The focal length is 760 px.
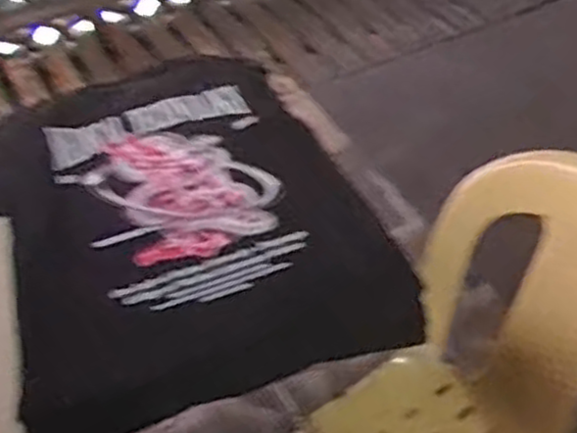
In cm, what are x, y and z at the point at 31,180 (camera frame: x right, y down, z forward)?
(-42.9, -6.0, 128.3)

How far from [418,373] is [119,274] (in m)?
0.586

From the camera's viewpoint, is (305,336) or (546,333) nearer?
(305,336)

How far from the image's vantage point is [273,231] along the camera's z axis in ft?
3.662

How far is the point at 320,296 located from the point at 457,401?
478 millimetres

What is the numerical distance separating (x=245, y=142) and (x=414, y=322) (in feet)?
1.539

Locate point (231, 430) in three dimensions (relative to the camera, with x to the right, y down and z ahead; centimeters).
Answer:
(-13.5, 51.0, 180.2)

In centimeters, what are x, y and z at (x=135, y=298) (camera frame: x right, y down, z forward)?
(-21.0, 11.3, 104.8)

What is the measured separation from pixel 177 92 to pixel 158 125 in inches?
3.20

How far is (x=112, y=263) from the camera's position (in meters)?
1.102

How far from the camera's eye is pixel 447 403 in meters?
1.322

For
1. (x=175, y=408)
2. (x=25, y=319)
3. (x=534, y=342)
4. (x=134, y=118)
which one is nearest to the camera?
(x=175, y=408)

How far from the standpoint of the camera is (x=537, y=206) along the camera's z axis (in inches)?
46.34

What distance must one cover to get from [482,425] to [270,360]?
1.606 ft

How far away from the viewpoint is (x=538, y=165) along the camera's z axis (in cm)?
116.6

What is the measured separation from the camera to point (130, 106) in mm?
1381

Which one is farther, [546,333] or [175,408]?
[546,333]

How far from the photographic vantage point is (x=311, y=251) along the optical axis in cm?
108.4

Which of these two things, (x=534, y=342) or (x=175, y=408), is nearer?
(x=175, y=408)

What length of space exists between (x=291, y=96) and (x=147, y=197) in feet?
5.999

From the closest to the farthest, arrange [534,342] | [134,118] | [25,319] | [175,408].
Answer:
[175,408], [25,319], [534,342], [134,118]

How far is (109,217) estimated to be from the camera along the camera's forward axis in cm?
116.7

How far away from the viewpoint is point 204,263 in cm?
108.3
